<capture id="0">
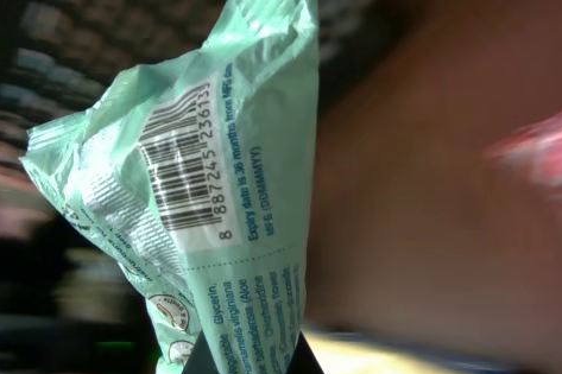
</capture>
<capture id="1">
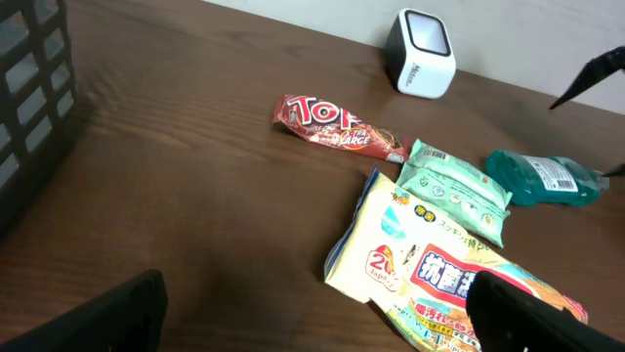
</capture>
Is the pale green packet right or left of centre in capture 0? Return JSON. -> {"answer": "left"}
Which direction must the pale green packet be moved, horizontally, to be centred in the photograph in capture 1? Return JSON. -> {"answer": "left"}
